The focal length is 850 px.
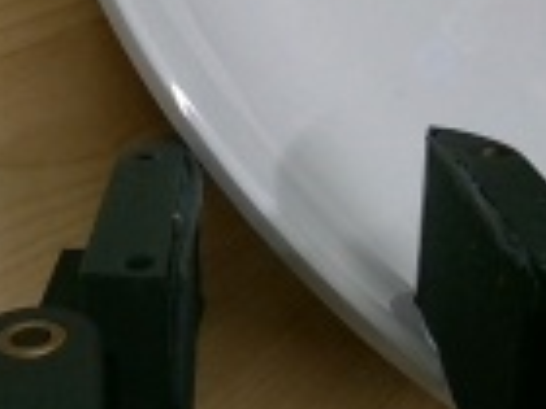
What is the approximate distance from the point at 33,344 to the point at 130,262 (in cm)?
1.1

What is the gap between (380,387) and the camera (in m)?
0.146

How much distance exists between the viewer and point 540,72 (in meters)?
0.189

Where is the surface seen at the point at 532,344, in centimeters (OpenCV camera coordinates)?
(2.2, 1.2, 7.3)

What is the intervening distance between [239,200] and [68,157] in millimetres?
44

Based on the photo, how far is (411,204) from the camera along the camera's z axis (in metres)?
0.149

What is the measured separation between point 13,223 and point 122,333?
0.184 ft

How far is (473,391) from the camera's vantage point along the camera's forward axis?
85mm

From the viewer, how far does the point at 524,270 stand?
0.073 meters

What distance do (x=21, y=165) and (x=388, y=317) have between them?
0.061m

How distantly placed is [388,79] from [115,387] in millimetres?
106

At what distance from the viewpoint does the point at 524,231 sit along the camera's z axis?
3.02 inches

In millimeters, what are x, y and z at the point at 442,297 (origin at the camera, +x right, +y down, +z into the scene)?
(18, 10, 93)

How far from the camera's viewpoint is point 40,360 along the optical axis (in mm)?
66

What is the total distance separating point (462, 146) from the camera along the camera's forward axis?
95 millimetres

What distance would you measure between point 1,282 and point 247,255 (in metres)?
0.041

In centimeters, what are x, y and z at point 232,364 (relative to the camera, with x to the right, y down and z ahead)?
(-0.7, 2.5, 13.3)

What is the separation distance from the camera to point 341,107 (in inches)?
6.08
